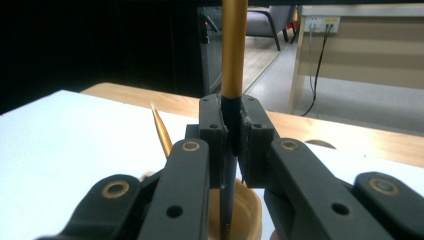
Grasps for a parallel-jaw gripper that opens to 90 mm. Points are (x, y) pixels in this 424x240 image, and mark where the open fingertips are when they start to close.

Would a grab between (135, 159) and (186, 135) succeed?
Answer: Yes

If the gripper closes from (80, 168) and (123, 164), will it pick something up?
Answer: No

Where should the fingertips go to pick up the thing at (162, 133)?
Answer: [[147, 156], [183, 143]]

